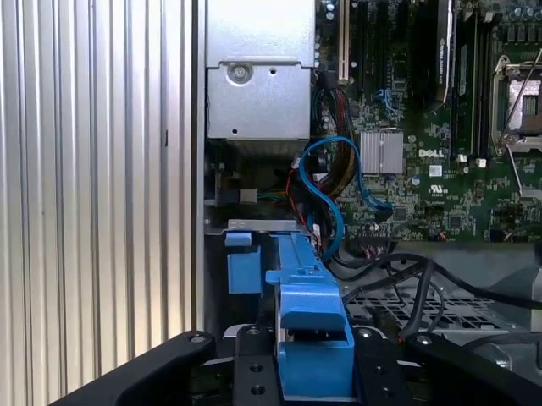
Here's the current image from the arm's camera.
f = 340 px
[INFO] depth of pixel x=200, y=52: 20 centimetres
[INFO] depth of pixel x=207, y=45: 20 centimetres
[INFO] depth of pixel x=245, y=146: 24 centimetres
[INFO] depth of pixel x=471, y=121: 32 centimetres
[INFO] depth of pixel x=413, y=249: 36 centimetres
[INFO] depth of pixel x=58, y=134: 38 centimetres
